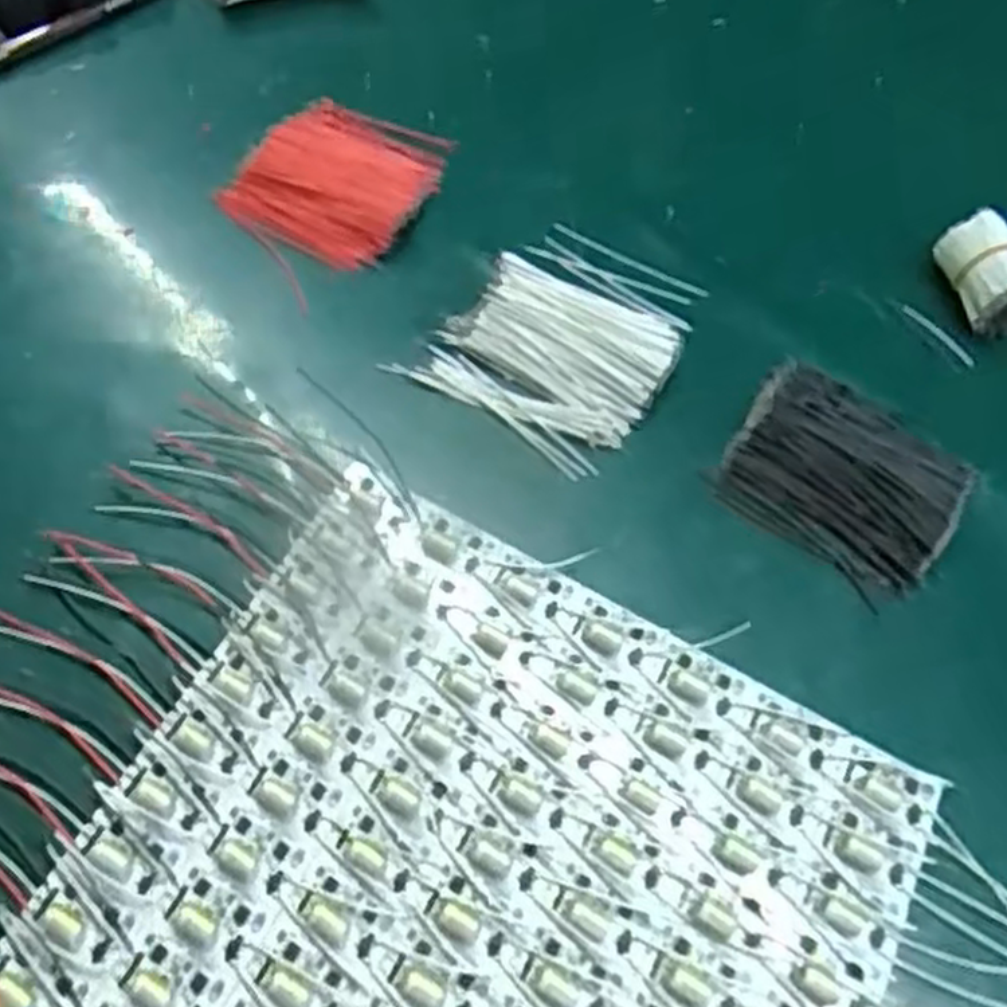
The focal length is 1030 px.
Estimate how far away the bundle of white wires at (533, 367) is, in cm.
46.6
